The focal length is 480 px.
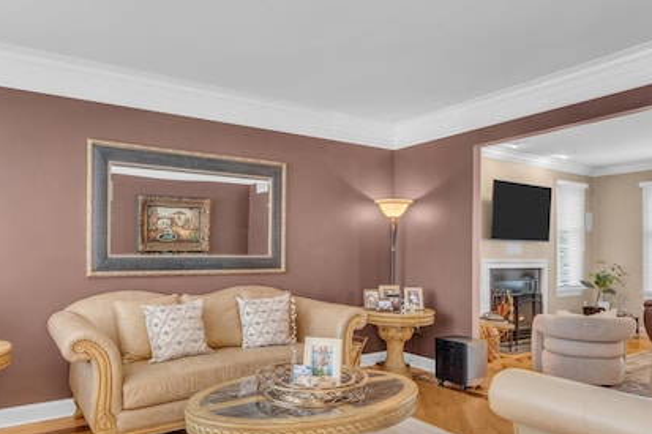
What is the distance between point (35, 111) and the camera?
344 centimetres

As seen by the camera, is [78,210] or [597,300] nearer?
[78,210]

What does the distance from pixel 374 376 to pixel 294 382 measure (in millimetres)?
630

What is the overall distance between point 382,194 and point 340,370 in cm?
321

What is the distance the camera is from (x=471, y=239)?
4.91m

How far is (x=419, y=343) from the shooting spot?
5.23 metres

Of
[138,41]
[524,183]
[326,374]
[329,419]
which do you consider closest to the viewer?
[329,419]

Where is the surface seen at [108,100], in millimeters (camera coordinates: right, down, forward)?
(-1750, -932, 3764)

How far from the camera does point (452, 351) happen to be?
4516mm

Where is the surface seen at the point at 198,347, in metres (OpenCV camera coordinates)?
(-0.94, 0.97, 3.42)

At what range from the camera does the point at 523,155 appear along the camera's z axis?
7.10m

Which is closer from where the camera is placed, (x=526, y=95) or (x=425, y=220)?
(x=526, y=95)

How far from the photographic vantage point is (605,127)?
229 inches

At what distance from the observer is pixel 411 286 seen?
546 cm

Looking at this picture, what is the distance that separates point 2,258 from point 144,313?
3.55ft

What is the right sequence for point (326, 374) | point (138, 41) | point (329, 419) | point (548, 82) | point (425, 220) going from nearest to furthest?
point (329, 419) < point (326, 374) < point (138, 41) < point (548, 82) < point (425, 220)

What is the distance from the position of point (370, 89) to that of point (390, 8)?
1.38 meters

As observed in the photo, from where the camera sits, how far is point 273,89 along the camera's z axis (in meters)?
4.30

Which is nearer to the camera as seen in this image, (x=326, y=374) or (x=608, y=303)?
(x=326, y=374)

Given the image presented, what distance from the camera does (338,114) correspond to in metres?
5.09

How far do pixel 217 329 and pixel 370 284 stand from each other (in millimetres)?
2058

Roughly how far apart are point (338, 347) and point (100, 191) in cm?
232

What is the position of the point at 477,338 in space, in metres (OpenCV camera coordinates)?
(1.44, 1.18, 4.79)
